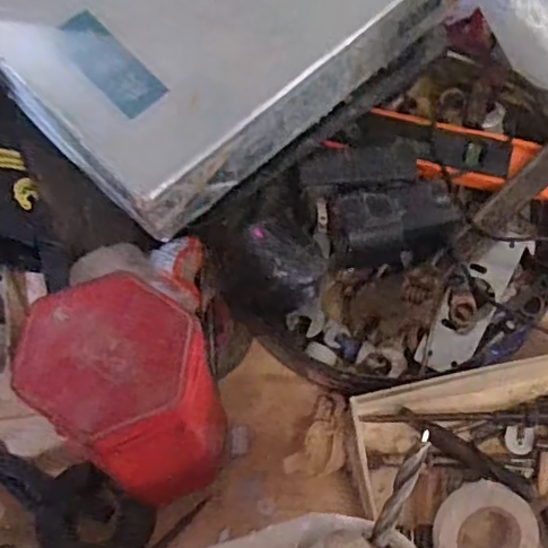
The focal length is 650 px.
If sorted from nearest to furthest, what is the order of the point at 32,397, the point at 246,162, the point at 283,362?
the point at 32,397 < the point at 246,162 < the point at 283,362

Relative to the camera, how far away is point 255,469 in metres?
0.481

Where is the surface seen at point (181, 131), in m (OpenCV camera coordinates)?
(-0.052, -0.081, 0.429)

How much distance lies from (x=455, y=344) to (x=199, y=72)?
0.818 feet

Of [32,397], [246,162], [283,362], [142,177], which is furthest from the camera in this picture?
[283,362]

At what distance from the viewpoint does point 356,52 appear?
46.8cm

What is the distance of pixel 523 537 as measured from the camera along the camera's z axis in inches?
15.49

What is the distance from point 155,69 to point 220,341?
0.645ft

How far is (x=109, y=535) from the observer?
18.38 inches

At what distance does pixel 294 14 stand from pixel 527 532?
0.369 m

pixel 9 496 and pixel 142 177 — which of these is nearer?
pixel 142 177

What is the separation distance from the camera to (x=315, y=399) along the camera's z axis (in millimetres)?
496

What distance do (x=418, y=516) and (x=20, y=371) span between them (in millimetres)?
262

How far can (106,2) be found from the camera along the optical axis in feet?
1.523

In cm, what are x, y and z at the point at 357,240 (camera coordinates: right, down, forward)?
(6.0, -2.1, 45.8)

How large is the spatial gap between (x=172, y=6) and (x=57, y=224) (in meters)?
0.187

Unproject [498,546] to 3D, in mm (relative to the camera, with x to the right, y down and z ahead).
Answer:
(158, 191, 417)

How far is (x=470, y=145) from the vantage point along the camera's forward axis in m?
0.521

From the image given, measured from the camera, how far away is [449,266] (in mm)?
482

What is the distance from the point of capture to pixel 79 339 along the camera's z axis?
1.160ft

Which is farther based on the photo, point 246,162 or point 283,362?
point 283,362

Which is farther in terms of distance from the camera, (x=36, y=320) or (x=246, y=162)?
(x=246, y=162)

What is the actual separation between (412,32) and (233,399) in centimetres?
30.1
